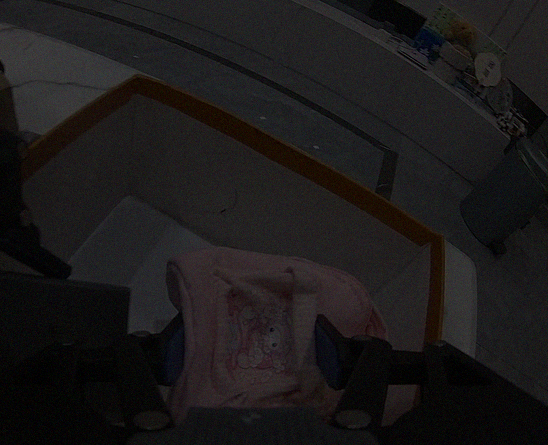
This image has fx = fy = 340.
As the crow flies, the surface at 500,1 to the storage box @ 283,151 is 160.1 cm.
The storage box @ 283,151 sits 19.3 cm from the camera.
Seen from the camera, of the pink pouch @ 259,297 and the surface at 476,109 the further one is the surface at 476,109.
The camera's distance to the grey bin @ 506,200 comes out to 102.8 cm.
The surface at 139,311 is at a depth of 21.3 cm.
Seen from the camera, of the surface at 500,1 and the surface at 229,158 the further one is the surface at 500,1.
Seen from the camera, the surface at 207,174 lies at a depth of 22.2 cm.
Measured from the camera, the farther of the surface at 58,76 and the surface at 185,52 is the surface at 185,52.
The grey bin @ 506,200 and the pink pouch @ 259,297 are 123.4 cm apart.
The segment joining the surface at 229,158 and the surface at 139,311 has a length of 11.9 cm.
